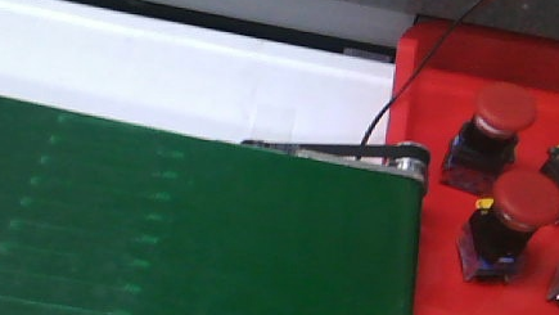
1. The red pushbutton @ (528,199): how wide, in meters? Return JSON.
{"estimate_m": 0.035}
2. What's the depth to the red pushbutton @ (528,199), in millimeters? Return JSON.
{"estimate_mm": 345}
